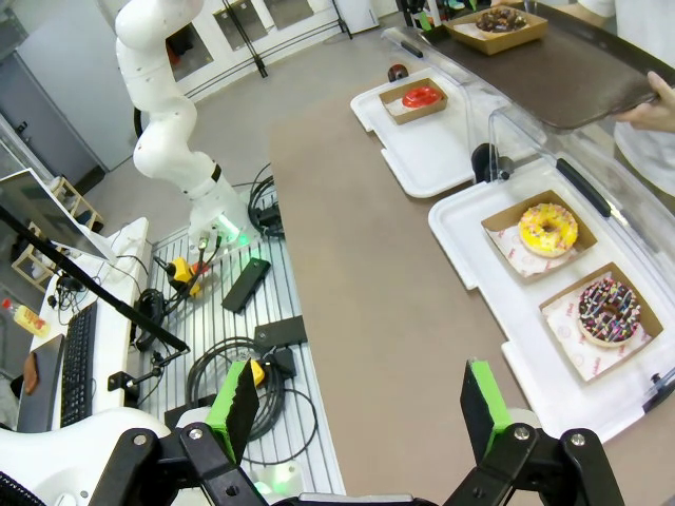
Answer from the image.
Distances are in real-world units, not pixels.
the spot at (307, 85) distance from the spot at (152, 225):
1.760 m
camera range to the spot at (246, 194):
1.142 m
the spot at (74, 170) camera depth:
4.109 m
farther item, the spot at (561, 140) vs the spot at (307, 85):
The spot at (307, 85)
